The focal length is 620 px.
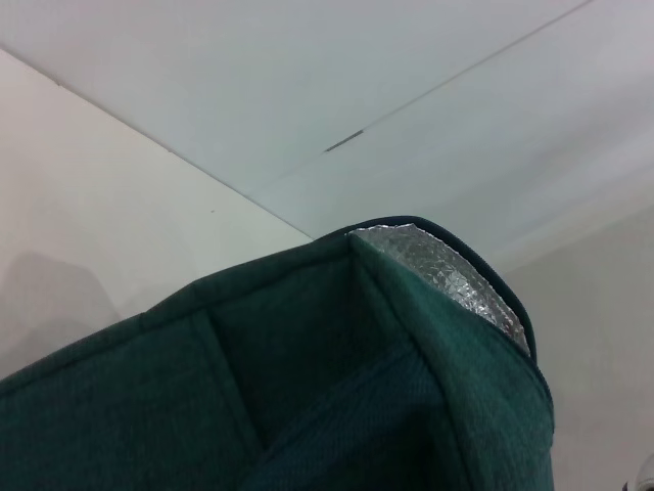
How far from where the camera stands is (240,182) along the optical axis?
24.55 inches

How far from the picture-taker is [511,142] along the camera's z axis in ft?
2.510

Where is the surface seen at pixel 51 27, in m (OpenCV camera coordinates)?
(-0.158, -0.130, 0.370)

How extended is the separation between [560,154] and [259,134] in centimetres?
50.0

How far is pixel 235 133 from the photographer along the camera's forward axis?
1.766 ft

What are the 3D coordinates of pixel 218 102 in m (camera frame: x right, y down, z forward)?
(-0.081, -0.114, 0.490)

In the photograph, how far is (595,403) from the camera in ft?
4.682

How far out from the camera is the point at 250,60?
0.457 metres

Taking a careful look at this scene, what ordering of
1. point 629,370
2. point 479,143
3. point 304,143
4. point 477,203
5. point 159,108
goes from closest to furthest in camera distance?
point 159,108
point 304,143
point 479,143
point 477,203
point 629,370

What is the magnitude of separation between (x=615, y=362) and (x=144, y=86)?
131.4 centimetres

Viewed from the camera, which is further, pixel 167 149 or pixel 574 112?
pixel 574 112

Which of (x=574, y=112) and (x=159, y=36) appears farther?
(x=574, y=112)

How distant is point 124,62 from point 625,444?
55.20 inches

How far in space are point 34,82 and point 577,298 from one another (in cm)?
132.8

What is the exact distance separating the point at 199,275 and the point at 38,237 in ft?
0.544

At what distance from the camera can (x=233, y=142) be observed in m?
0.551

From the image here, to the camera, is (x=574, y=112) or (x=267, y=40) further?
(x=574, y=112)

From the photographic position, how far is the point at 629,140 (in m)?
0.915

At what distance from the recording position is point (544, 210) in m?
1.095

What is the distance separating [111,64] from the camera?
41.5 centimetres

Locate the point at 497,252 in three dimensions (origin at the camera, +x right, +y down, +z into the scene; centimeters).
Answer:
(35.5, 0.8, 125.6)

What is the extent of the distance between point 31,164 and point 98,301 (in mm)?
84

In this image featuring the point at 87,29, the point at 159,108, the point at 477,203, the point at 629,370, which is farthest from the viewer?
the point at 629,370
